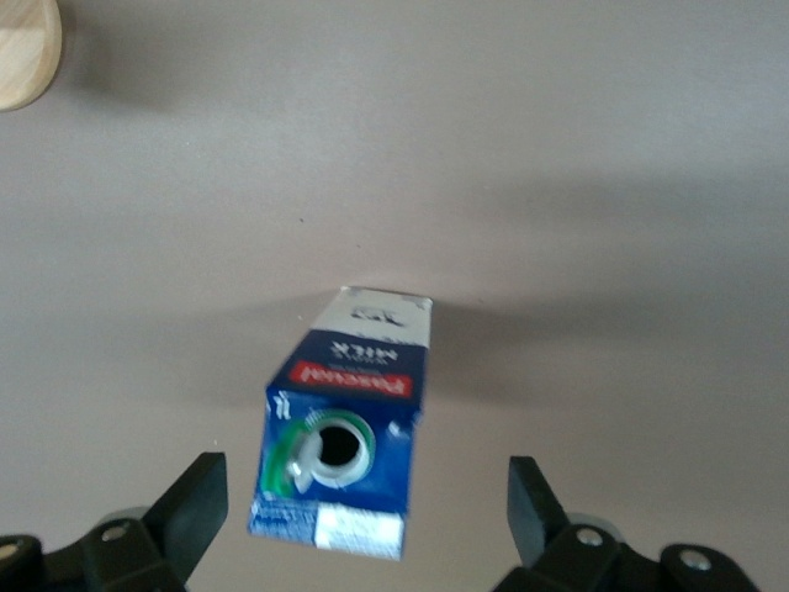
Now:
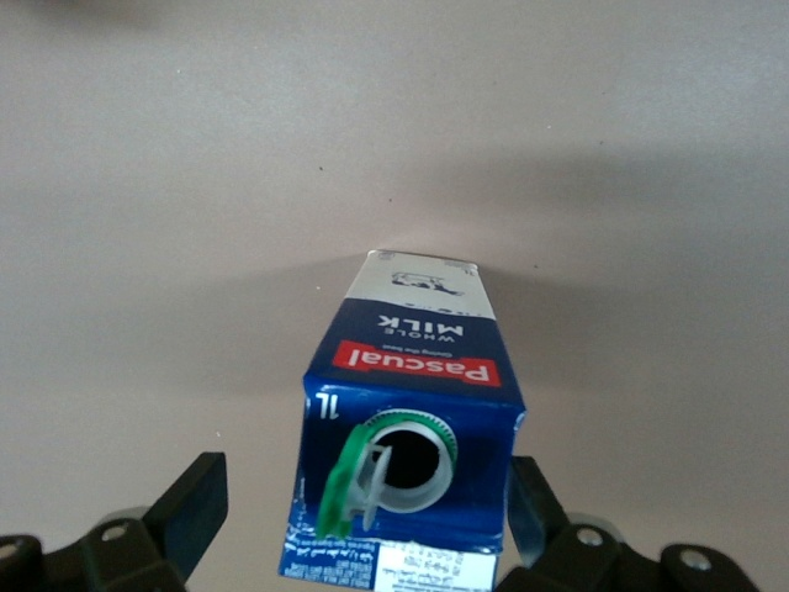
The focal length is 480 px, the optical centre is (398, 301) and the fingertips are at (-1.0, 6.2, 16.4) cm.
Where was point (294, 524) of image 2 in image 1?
[257, 493]
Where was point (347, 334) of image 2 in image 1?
[304, 357]
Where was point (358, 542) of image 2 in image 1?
[303, 508]
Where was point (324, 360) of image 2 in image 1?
[283, 377]
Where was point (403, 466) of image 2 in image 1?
[334, 452]
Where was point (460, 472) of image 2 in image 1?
[376, 457]
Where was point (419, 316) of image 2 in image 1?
[365, 343]
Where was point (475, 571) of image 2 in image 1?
[387, 531]
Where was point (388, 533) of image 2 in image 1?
[323, 499]
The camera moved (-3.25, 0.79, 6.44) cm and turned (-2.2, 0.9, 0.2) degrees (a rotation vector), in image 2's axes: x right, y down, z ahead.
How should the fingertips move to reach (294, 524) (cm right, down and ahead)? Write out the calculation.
Same point in image 1: (257, 493)
Lens distortion: small
Corrected for the turn = (257, 493) rotated by (2.2, -0.9, -0.2) degrees = (252, 473)
Disparity in y = 473 - 524 = -51 px
Pixels from centre = 473 - 301 = 172 px
Depth = (focal length * move down - pixels from centre * move ahead) / disparity = (480 * 0.79 - 172 * 6.44) / (-51) = (379.2 - 1107.68) / (-51) = -728.48 / (-51) = 14.3 cm
Right of the camera = (x - centre x) * depth / focal length = (294 - 398) * 14.3 / 480 = -3.1 cm
Down from the camera = (y - centre y) * depth / focal length = (524 - 301) * 14.3 / 480 = 6.6 cm
Offset = (right, down, depth) - fingertips = (-3.1, 6.6, 14.3) - (-1.0, 6.2, 16.4) = (-2.1, 0.4, -2.1) cm
Would the fingertips close on that exact spot? maybe
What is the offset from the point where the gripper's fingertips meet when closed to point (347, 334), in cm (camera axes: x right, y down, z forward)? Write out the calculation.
Same point in image 1: (304, 357)
Lens distortion: small
Corrected for the turn = (304, 357) rotated by (2.2, -0.9, -0.2) degrees = (297, 339)
Disparity in x = 297 - 347 = -50 px
Pixels from centre = 297 - 398 = -101 px
Depth = (focal length * move right - pixels from centre * move ahead) / disparity = (480 * (-3.25) - (-101) * 6.44) / (-50) = (-1560 - (-650.44)) / (-50) = -909.56 / (-50) = 18.2 cm
Right of the camera = (x - centre x) * depth / focal length = (347 - 398) * 18.2 / 480 = -1.9 cm
Down from the camera = (y - centre y) * depth / focal length = (334 - 301) * 18.2 / 480 = 1.3 cm
Offset = (right, down, depth) - fingertips = (-1.9, 1.3, 18.2) - (-1.0, 6.2, 16.4) = (-0.9, -4.9, 1.8) cm
Would the fingertips close on that exact spot? no
